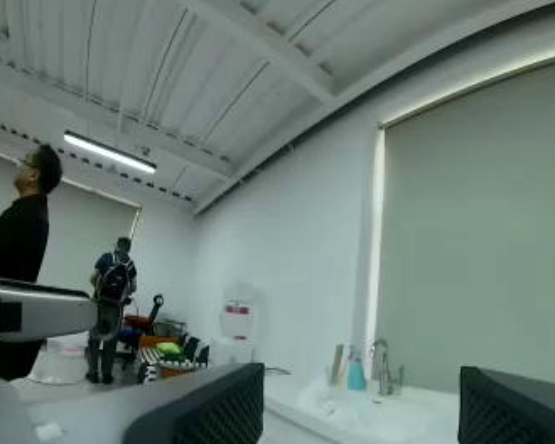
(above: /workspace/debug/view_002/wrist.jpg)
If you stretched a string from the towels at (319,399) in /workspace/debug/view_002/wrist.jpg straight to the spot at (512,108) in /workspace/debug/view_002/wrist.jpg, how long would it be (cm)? around 172.9 cm
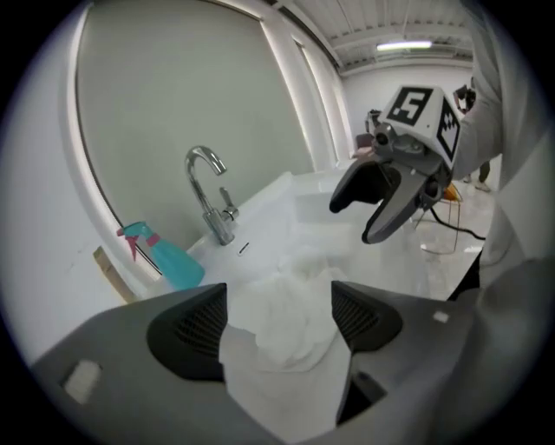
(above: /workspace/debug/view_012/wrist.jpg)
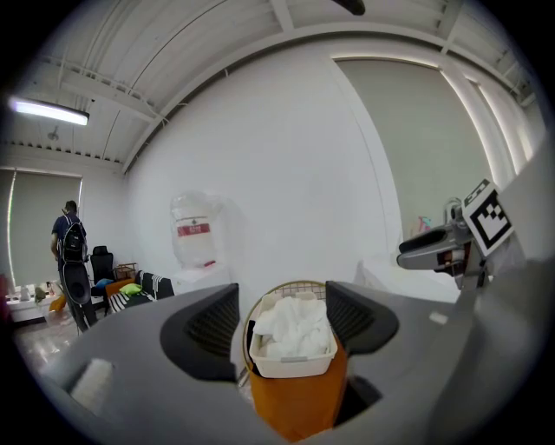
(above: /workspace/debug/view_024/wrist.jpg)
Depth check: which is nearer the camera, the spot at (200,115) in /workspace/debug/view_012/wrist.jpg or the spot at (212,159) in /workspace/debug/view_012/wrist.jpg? the spot at (212,159) in /workspace/debug/view_012/wrist.jpg
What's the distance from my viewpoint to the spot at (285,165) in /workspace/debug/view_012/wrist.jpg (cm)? around 90.6 cm
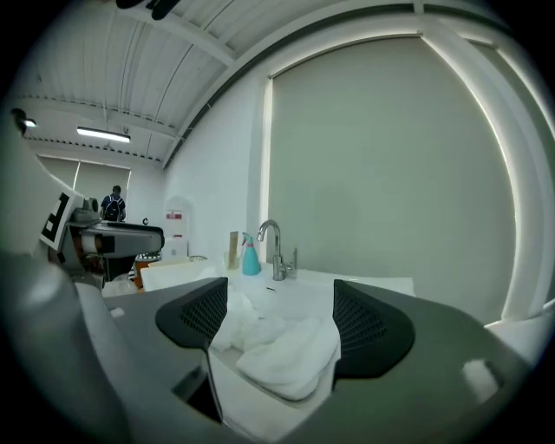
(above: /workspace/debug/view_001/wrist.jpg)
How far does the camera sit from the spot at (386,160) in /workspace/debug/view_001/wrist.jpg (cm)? around 47.6 cm
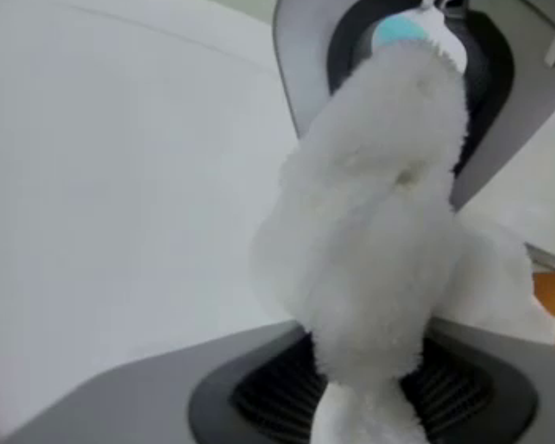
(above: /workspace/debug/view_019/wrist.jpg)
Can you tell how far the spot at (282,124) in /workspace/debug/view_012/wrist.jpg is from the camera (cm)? around 86.7 cm
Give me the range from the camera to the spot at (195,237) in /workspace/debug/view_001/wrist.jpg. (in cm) around 115.7 cm
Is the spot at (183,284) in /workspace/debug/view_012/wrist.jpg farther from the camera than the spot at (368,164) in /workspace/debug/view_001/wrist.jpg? no
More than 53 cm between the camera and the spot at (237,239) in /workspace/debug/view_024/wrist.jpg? yes
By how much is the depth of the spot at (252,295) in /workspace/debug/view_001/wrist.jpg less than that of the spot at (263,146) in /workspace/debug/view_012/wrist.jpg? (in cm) 28.2 cm
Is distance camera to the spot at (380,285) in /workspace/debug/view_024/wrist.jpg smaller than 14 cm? no
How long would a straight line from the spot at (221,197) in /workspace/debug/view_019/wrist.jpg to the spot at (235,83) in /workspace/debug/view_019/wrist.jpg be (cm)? around 24.3 cm
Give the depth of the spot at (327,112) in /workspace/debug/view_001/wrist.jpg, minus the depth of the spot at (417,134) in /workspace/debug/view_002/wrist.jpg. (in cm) -78.6 cm
